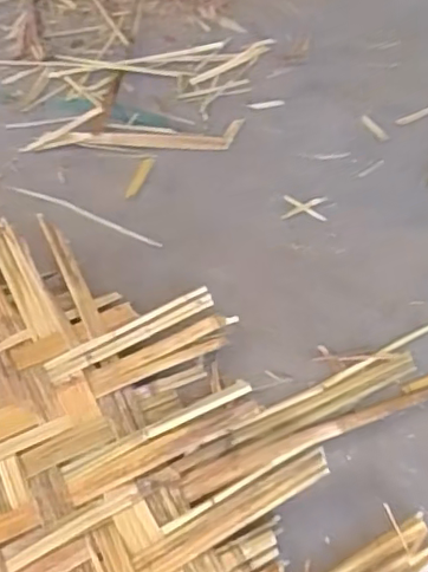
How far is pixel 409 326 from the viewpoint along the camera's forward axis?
1.970ft

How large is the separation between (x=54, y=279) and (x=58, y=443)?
199mm

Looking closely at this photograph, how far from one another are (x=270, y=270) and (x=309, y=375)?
0.129 metres

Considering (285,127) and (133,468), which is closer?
(133,468)

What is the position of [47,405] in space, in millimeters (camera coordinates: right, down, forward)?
(-139, 101, 583)

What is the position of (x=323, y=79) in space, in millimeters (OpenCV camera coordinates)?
(149, -279, 903)

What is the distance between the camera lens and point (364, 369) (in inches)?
22.66

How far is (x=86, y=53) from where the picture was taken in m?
1.020

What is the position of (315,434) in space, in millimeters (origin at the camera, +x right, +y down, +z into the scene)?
(81, 118, 532)

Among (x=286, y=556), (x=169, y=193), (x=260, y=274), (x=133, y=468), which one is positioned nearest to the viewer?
(x=286, y=556)

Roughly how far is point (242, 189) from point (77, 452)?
13.78 inches

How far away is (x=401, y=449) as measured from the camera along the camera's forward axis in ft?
1.711

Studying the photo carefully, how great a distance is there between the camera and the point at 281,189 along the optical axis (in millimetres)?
756

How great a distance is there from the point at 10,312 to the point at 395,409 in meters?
0.370

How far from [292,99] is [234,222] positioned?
245mm

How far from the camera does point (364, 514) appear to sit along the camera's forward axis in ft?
1.603

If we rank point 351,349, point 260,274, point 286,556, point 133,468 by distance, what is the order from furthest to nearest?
point 260,274, point 351,349, point 133,468, point 286,556

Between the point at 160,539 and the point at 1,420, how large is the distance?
0.179 m

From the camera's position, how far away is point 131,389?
23.21 inches

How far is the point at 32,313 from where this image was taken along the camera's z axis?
2.142 ft

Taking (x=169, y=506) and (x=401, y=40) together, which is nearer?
(x=169, y=506)

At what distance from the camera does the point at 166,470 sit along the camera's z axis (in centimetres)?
53.0

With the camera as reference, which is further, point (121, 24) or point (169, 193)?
point (121, 24)
